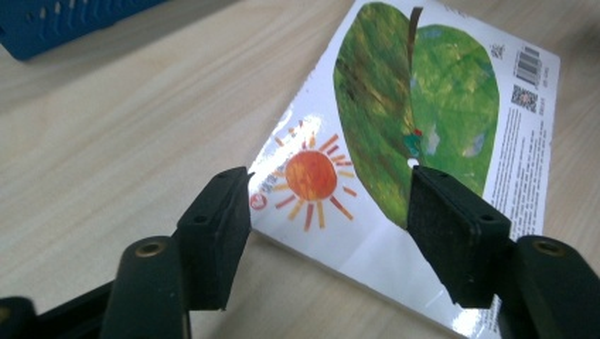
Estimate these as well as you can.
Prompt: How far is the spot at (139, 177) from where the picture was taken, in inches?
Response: 5.1

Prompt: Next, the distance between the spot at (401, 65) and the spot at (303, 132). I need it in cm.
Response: 7.0

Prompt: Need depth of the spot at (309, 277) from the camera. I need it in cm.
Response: 12.2

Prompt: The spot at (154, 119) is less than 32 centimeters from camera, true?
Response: yes

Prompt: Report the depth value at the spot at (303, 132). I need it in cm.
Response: 14.0

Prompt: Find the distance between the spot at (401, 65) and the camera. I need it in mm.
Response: 164

